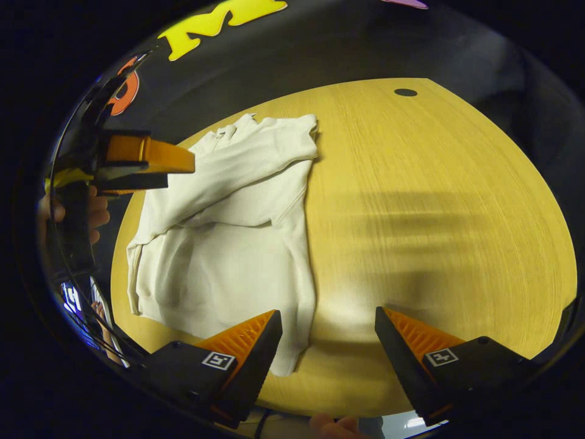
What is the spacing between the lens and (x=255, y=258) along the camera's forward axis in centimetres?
21.8

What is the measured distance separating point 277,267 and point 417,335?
153 millimetres

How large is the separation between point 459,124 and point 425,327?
383 mm

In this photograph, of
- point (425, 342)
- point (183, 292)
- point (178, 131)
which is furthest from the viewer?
point (178, 131)

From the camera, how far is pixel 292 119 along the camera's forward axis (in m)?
0.35

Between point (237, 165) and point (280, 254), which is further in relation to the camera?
point (237, 165)

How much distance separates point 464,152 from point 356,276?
0.865 feet

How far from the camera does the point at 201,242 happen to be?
0.854ft

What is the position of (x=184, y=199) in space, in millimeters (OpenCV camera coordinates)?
(-213, -44, 341)

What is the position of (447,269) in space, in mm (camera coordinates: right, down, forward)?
(150, 57, 142)

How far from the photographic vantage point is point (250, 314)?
7.33 inches

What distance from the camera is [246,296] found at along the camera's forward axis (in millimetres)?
198

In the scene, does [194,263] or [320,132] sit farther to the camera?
[320,132]

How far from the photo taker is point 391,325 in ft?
0.33

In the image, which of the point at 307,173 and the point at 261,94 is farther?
the point at 261,94

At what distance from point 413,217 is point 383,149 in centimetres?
13.1

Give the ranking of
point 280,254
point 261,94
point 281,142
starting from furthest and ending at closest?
point 261,94 → point 281,142 → point 280,254

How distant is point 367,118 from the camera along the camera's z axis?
30.0 centimetres

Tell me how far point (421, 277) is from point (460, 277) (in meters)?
0.04

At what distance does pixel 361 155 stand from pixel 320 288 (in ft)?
0.69

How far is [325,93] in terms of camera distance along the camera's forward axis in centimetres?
41.7

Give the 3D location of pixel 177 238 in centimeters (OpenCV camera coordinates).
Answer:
(-20.7, 3.6, 30.2)

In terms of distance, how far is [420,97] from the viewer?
0.29 meters
